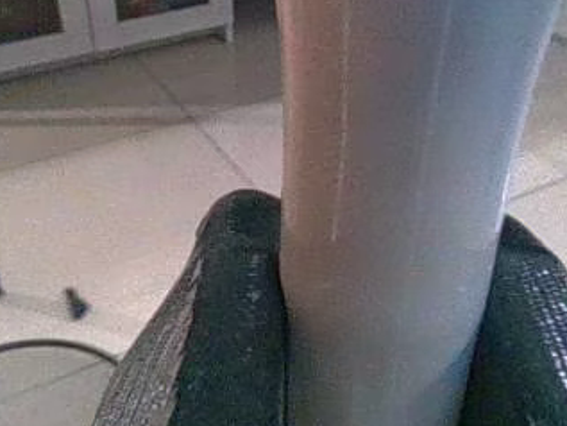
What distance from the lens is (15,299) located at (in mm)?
1004

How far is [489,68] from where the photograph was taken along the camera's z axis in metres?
0.06

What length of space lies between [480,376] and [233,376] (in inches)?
1.05

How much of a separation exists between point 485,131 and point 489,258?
0.01 metres

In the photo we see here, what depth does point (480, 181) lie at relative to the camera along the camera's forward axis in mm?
60

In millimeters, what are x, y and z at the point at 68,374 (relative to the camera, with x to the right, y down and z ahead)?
(-186, 140, 656)

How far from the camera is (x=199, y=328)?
0.06 meters

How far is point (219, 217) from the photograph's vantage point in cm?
7.6

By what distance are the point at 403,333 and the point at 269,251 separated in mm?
14

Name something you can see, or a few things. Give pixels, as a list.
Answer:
- broom handle [439,52]

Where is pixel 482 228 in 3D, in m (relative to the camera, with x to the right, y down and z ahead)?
(0.017, 0.001, 0.063)

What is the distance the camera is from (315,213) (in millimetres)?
64

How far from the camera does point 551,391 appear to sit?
0.06m

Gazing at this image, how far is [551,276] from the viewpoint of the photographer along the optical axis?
0.237 feet
